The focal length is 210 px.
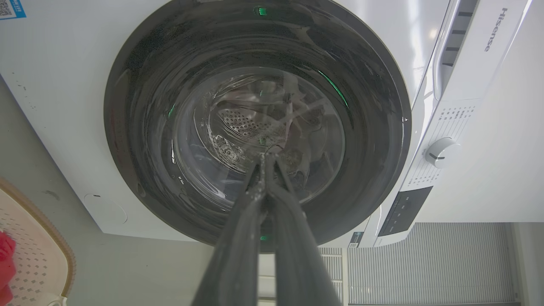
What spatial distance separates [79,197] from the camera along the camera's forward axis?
490 millimetres

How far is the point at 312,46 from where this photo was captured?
269mm

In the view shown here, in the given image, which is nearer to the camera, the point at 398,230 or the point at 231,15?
the point at 231,15

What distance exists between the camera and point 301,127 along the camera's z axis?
1.275ft

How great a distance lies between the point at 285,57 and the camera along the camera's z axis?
28.1 cm

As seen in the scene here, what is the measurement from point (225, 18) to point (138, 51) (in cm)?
13.1

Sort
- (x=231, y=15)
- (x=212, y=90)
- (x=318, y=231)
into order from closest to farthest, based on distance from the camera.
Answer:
1. (x=231, y=15)
2. (x=212, y=90)
3. (x=318, y=231)

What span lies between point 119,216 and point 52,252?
0.175m

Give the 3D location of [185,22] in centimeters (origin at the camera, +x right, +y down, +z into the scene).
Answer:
(-10.9, -15.7, 25.9)

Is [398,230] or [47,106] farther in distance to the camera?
[398,230]

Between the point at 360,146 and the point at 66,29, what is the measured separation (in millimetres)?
497

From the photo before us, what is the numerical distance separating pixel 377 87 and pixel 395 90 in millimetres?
28

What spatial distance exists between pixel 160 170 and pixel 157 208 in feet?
0.280

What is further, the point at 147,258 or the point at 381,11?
the point at 147,258

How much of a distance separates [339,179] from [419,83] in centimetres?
20.4

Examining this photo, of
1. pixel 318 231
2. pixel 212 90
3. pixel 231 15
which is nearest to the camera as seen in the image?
pixel 231 15

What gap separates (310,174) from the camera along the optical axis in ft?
1.387

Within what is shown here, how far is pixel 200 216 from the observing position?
0.437 metres

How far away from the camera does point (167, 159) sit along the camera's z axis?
1.254 ft

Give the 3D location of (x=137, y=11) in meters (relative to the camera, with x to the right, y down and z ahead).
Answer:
(-0.188, -0.189, 0.280)

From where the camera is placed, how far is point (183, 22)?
0.849 feet

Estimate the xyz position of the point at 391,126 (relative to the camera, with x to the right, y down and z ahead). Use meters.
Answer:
(0.183, -0.031, 0.315)

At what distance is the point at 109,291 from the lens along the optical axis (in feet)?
1.950
